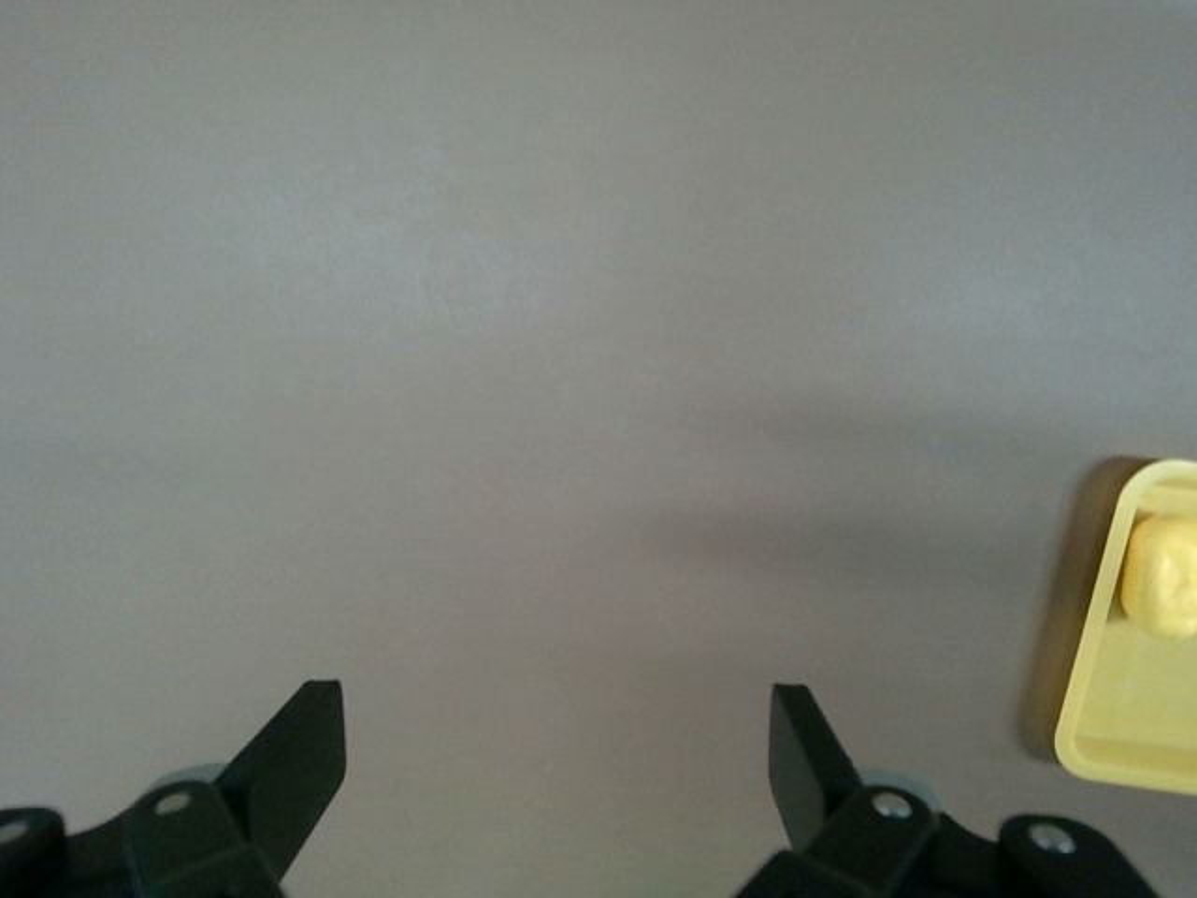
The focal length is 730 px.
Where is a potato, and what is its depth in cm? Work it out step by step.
Pixel: (1164, 571)
Edge pixels: (1156, 515), (1156, 633)
Size in the image = 633 - 515 = 118 px
Actual size ≈ 8.8 cm
Depth = focal length * actual size / size in the image = 730 * 8.8 / 118 = 54.4 cm
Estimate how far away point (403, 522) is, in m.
0.588
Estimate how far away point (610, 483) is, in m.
0.571
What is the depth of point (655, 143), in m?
0.528
